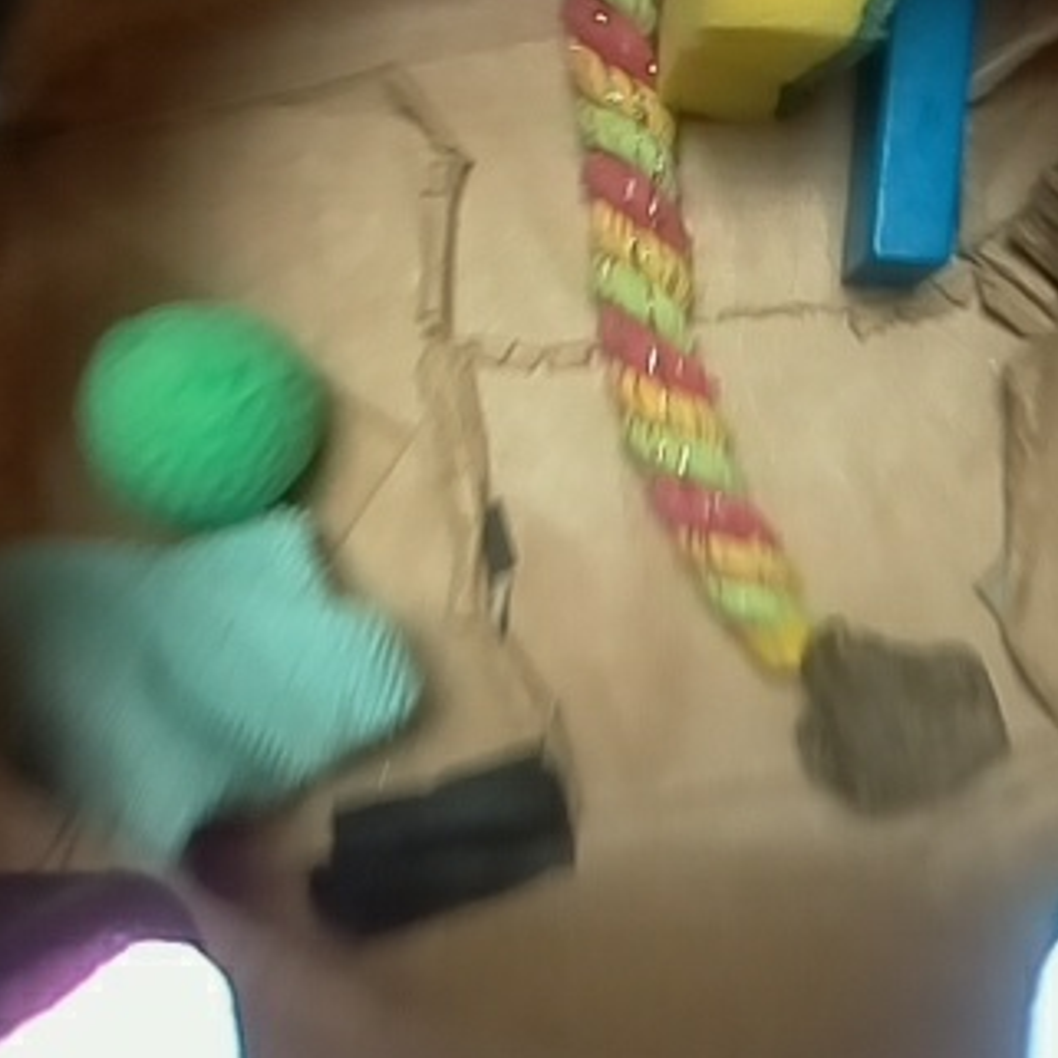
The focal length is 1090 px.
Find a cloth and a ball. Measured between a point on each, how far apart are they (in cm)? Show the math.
Cloth: at (212, 674), depth ~ 19.3 cm
Ball: at (202, 407), depth ~ 18.9 cm
Offset across the image ~ 4.7 cm
Depth offset = 19.3 - 18.9 = 0.4 cm
Total distance = sqrt(offset across the image**2 + depth offset**2) = sqrt(4.7**2 + 0.4**2) = 4.7 cm
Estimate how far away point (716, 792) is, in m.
0.217
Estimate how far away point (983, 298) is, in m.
0.213
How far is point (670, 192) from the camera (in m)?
0.211
